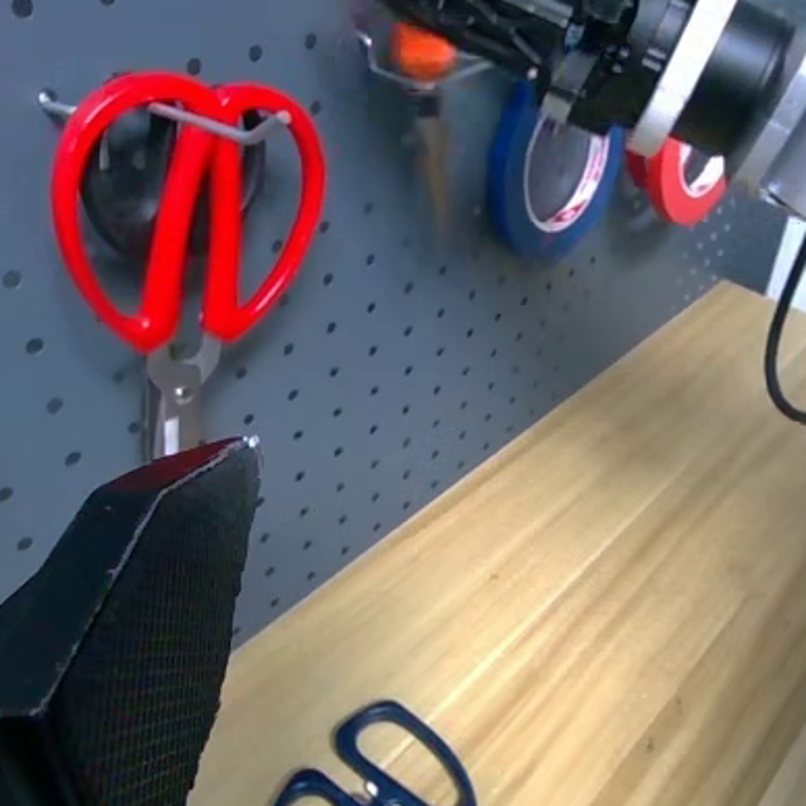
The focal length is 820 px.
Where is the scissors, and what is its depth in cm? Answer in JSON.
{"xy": [210, 113], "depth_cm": 22.7}
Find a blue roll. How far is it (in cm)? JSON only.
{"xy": [539, 150], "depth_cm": 39.1}
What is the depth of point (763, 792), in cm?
35.0
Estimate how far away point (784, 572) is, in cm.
44.8
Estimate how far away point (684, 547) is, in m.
0.461
